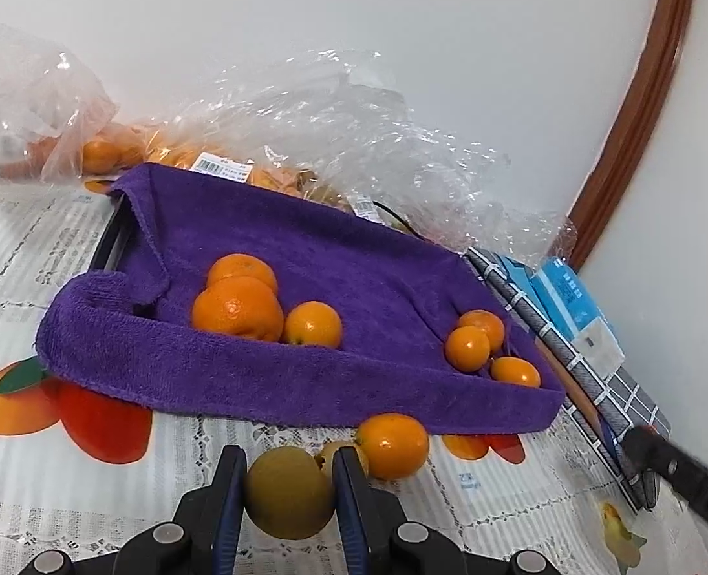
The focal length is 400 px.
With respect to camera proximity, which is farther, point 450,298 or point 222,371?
point 450,298

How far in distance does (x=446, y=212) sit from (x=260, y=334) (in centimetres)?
41.8

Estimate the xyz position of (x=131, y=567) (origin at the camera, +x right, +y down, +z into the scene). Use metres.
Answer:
(-0.040, 0.051, 0.051)

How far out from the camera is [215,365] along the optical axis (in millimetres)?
148

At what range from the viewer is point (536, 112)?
56.6 cm

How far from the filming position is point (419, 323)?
31.8 centimetres

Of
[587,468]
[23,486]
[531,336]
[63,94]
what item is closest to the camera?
[23,486]

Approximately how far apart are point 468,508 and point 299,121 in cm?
42.2

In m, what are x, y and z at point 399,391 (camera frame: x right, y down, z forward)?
(0.023, 0.051, 0.192)

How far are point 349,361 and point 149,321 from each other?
0.09 m

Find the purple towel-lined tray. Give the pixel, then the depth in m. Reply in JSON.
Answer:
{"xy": [295, 380], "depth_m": 0.165}

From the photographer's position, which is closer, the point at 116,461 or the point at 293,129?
the point at 116,461

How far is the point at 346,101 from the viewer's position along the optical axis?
46.1 cm

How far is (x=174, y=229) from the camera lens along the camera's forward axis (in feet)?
0.89

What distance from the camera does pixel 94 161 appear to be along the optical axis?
1.001 ft

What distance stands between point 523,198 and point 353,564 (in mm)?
686

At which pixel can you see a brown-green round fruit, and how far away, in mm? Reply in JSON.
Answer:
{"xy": [289, 493], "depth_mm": 95}

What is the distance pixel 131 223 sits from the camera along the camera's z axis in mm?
229

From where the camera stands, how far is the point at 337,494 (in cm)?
10.0
